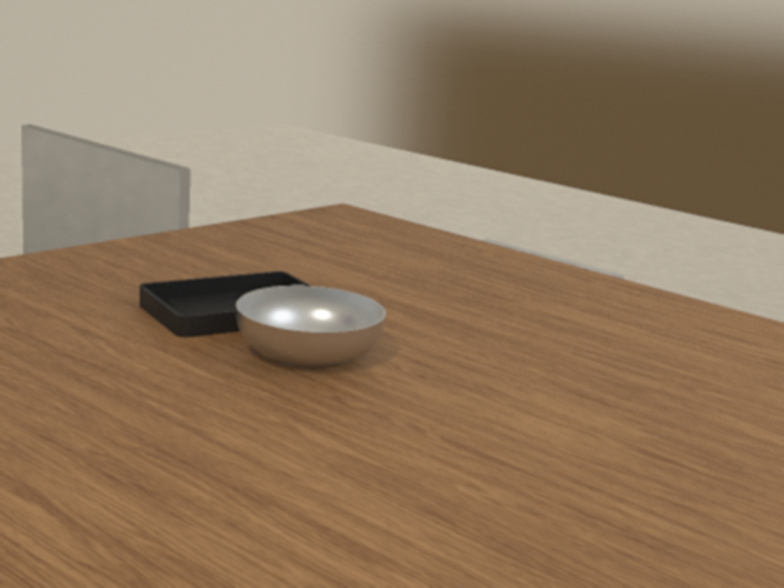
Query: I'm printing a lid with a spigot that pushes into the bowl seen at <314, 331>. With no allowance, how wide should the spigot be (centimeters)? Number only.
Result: 12.9
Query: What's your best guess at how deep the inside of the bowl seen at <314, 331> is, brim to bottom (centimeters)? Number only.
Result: 3.9
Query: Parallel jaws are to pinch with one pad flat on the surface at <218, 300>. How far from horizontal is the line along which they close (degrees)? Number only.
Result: 89
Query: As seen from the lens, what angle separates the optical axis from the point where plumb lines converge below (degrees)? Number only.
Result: 73
